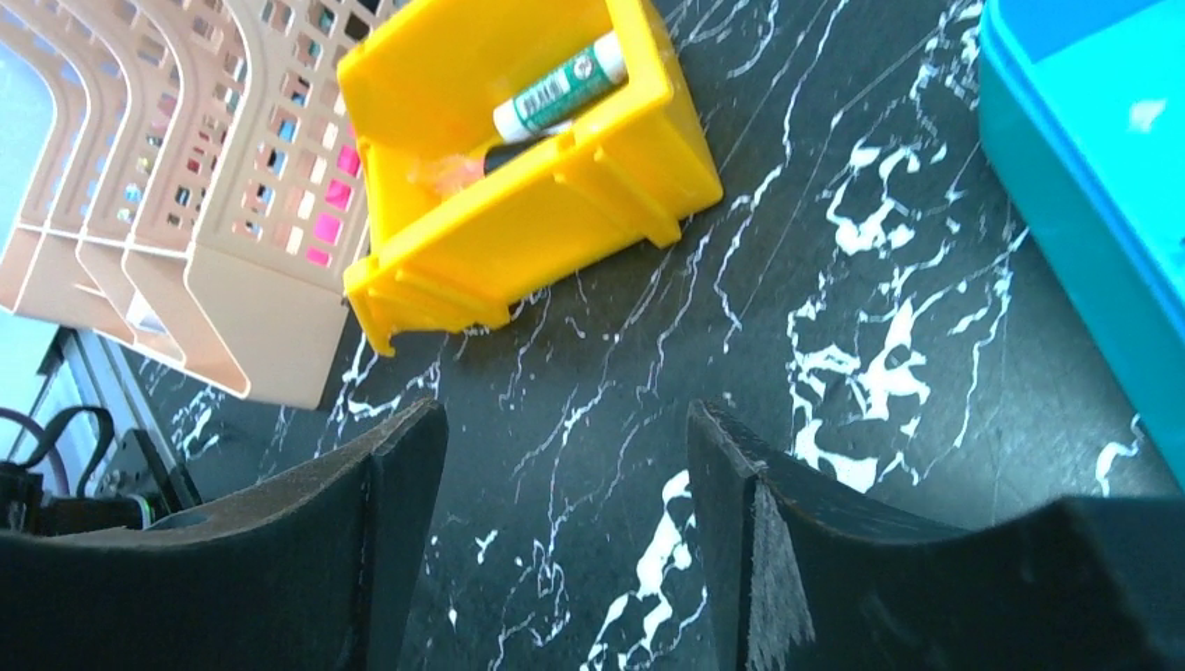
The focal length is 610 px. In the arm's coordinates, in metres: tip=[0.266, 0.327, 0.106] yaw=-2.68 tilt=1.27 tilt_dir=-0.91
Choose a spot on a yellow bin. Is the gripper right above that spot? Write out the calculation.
Yellow bin: pixel (602, 188)
Spot straight below the gripper: (704, 458)
Gap right in the image ≈ -0.005 m
Gap up in the image ≈ 0.084 m
Image right, in the arm's axes = (cos(yaw), sin(yaw)) = (cos(-2.68), sin(-2.68)) = (-0.895, -0.445)
Image up, in the arm's axes = (-sin(yaw), cos(yaw)) = (0.445, -0.895)
Move = gap right × image right + gap up × image up = -0.005 × (-0.895, -0.445) + 0.084 × (0.445, -0.895) = (0.042, -0.073) m
New position = tip + move = (0.266, 0.327) + (0.042, -0.073) = (0.308, 0.254) m
Length of the move = √(0.042² + (-0.073)²) = 0.084 m
Lined up (within 0.02 m)? 0.084 ≥ 0.02, so no
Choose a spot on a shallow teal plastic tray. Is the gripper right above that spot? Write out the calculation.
Shallow teal plastic tray: pixel (1079, 59)
Spot straight below the gripper: (704, 458)
Gap right in the image ≈ 0.134 m
Gap up in the image ≈ 0.109 m
Image right, in the arm's axes = (cos(yaw), sin(yaw)) = (cos(-2.68), sin(-2.68)) = (-0.895, -0.445)
Image up, in the arm's axes = (-sin(yaw), cos(yaw)) = (0.445, -0.895)
Move = gap right × image right + gap up × image up = 0.134 × (-0.895, -0.445) + 0.109 × (0.445, -0.895) = (-0.071, -0.157) m
New position = tip + move = (0.266, 0.327) + (-0.071, -0.157) = (0.195, 0.170) m
Length of the move = √((-0.071)² + (-0.157)²) = 0.172 m
Lined up (within 0.02 m)? 0.172 ≥ 0.02, so no
